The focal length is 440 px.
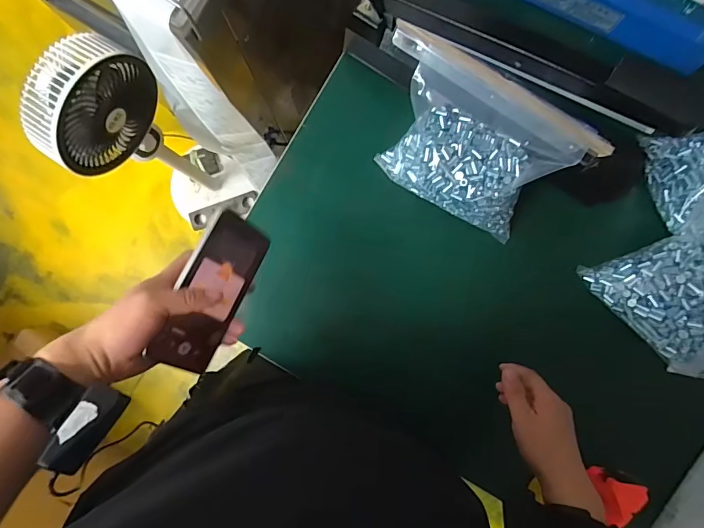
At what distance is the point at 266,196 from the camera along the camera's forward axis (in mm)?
659

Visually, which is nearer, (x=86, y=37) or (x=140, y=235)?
(x=86, y=37)

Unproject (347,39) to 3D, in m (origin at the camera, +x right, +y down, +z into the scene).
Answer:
(-0.007, -0.332, 0.650)

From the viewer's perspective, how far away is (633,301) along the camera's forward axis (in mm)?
589

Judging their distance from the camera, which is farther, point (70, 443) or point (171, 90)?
point (171, 90)

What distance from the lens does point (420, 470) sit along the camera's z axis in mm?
360

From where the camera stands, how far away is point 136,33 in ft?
1.832

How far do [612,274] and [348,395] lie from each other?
1.378ft

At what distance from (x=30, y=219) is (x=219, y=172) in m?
0.619

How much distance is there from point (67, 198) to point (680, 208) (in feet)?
5.008

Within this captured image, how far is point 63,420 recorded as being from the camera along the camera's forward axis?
33.7 centimetres

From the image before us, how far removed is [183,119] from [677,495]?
0.969 metres

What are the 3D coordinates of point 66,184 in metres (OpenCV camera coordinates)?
(-0.882, -0.246, 1.333)

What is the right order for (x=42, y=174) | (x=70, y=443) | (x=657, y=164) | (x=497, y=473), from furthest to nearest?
(x=42, y=174) > (x=657, y=164) > (x=497, y=473) > (x=70, y=443)

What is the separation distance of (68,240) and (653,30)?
153.1 cm

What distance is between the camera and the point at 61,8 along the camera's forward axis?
0.806 m

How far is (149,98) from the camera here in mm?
785

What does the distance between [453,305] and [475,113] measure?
0.882 feet

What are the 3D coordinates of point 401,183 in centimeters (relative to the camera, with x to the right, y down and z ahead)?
(7.1, -11.5, 62.5)

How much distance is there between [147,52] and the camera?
588mm

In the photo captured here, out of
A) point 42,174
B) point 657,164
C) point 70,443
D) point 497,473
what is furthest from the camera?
point 42,174

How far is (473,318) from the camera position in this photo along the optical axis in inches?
24.64
